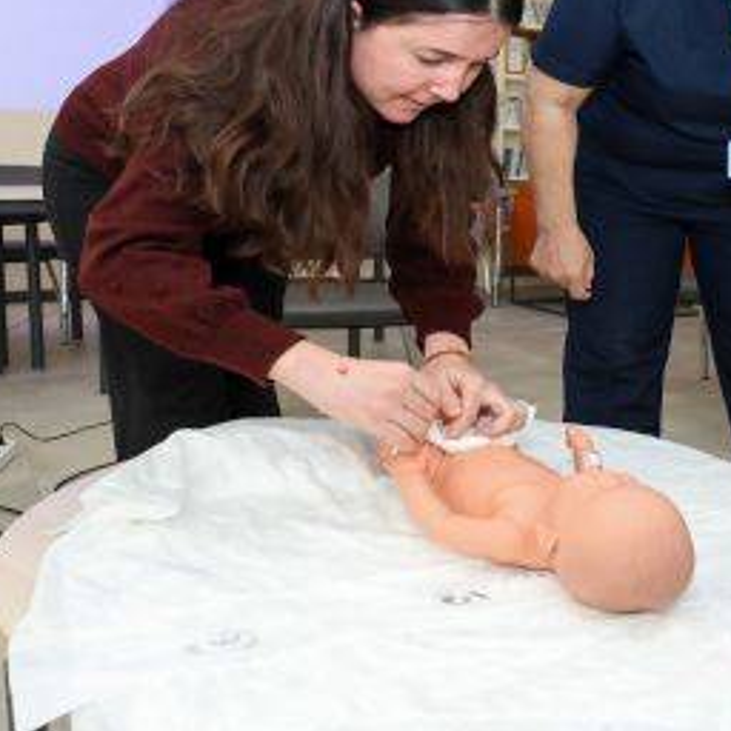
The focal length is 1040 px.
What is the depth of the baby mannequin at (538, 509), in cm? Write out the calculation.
Edges: (384, 454), (691, 581)
Real size ≈ 28.7 cm
Size in pixels = √((691 - 384)² + (581 - 454)²) = 332 px
Distance = focal length × real size / size in pixels = 1040 × 28.7 / 332 = 89.9 cm
